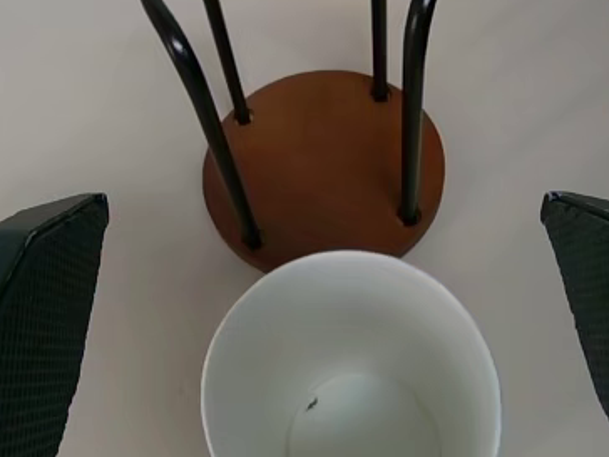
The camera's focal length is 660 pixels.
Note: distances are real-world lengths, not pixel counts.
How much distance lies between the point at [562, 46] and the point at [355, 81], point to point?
98mm
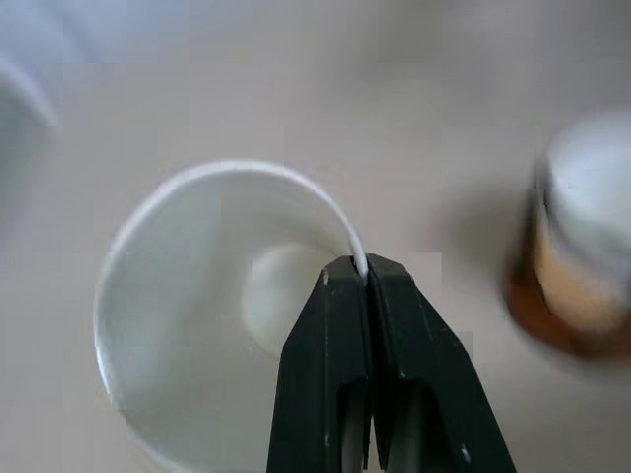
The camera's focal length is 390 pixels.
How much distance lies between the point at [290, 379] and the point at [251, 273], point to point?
90mm
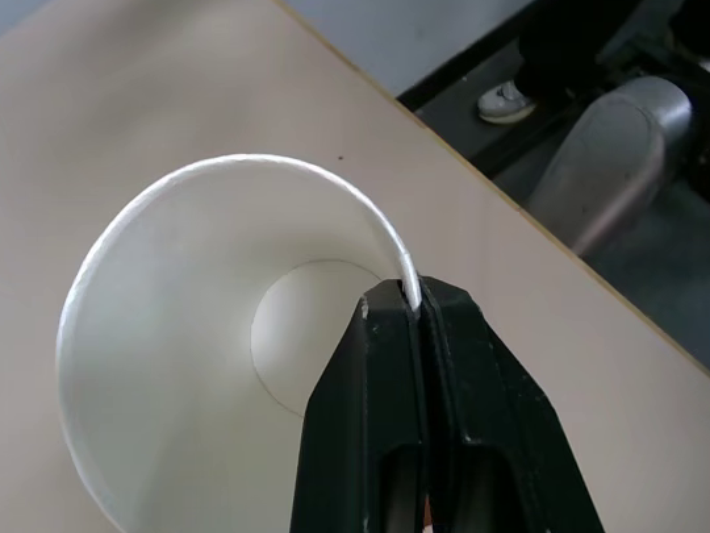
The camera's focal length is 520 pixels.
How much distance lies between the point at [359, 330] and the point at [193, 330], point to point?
76mm
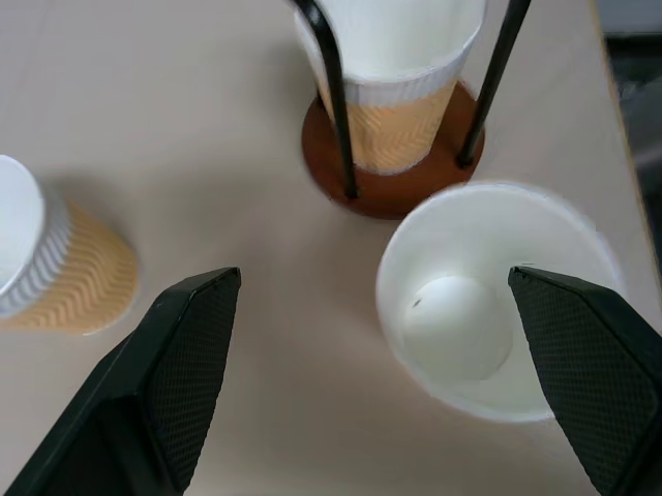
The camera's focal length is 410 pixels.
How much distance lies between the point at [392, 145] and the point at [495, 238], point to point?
68mm
